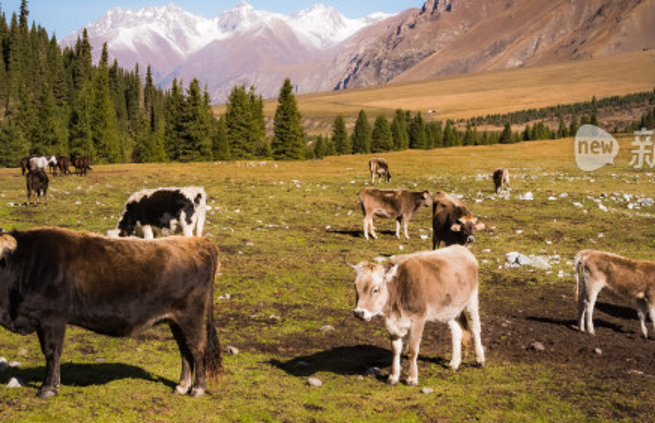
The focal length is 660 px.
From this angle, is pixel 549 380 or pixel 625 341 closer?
pixel 549 380

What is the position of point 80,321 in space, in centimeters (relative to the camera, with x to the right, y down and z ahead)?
(-387, 171, 1041)

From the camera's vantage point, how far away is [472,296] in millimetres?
13534

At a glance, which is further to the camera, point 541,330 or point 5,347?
point 541,330

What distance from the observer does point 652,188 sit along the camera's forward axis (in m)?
49.3

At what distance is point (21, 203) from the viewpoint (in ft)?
112

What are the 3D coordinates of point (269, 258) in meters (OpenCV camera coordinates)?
(-2.03, 1.61, 23.19)

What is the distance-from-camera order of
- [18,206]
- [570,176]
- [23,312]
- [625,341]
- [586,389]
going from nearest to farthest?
1. [23,312]
2. [586,389]
3. [625,341]
4. [18,206]
5. [570,176]

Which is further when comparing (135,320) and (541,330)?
(541,330)

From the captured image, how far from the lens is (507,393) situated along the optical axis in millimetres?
12074

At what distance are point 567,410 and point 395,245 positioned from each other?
16.3 meters

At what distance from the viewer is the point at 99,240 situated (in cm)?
1073

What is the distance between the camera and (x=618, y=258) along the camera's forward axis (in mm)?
16859

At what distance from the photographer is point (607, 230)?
32.0m

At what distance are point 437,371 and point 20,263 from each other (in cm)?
785

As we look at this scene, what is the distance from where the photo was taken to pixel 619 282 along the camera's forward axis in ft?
54.7

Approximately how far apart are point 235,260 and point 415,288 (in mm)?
10876

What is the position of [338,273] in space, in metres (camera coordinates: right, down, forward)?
(0.35, 2.00, 21.91)

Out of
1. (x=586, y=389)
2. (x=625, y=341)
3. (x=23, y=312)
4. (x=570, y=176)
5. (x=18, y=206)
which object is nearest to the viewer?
(x=23, y=312)

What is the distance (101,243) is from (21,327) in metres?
1.73

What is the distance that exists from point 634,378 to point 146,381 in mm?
9201

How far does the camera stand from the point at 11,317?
10355 millimetres

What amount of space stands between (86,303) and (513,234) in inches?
931
